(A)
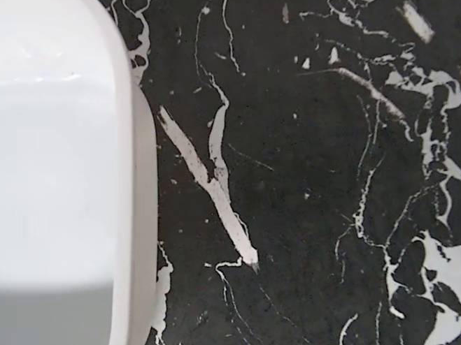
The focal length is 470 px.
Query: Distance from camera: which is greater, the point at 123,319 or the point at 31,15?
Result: the point at 31,15
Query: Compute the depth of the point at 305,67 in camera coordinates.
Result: 21.5 centimeters
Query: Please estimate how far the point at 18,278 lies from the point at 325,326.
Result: 14.2 centimeters
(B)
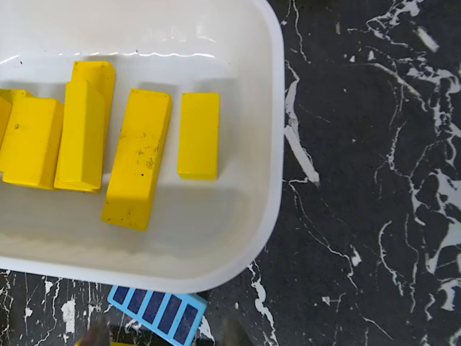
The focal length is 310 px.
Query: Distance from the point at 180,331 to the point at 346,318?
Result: 10.0 centimeters
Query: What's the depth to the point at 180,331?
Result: 18.8 centimeters
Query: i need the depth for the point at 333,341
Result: 20.5 centimeters
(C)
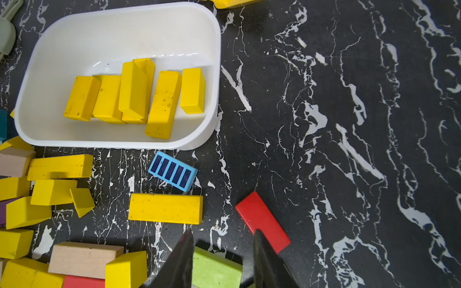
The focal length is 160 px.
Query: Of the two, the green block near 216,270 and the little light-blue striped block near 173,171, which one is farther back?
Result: the little light-blue striped block
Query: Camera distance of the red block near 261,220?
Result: 17.7 centimeters
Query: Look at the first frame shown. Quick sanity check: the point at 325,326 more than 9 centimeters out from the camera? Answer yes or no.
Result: yes
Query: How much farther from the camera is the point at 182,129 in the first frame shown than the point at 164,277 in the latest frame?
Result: 15.7 centimeters
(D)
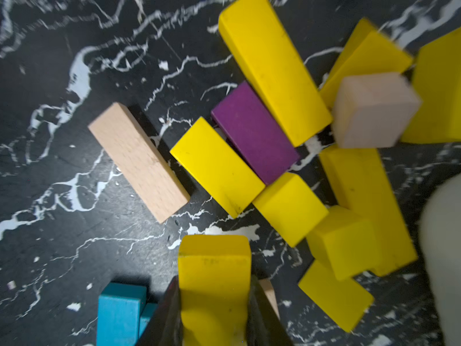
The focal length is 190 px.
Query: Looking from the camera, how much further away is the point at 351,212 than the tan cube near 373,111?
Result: 2.3 centimeters
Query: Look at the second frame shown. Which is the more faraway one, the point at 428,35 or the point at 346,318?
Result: the point at 428,35
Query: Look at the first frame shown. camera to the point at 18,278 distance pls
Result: 21.7 centimeters
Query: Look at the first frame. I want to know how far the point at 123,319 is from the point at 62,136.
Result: 11.0 centimeters
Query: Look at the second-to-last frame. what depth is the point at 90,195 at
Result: 22.4 centimeters
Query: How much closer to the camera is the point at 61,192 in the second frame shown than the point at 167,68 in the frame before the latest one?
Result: 4.0 centimeters
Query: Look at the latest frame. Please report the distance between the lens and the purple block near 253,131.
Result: 12.4 centimeters
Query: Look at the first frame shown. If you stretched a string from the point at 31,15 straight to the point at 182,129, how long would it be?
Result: 7.5 centimeters
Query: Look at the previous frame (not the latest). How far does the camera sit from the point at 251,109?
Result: 22.0 centimeters
